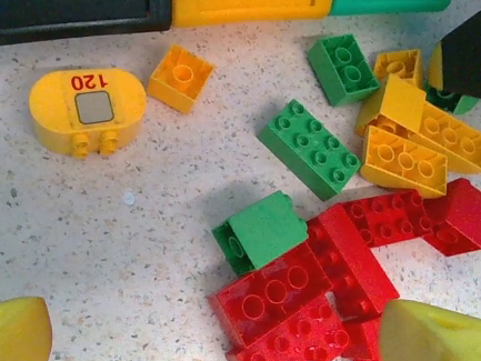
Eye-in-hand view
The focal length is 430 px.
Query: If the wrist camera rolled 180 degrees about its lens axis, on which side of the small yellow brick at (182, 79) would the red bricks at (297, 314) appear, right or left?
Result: left
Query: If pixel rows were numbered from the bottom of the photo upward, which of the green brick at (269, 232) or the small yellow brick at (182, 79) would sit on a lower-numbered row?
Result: the green brick
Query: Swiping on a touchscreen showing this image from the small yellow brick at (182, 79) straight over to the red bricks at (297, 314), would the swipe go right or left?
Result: right
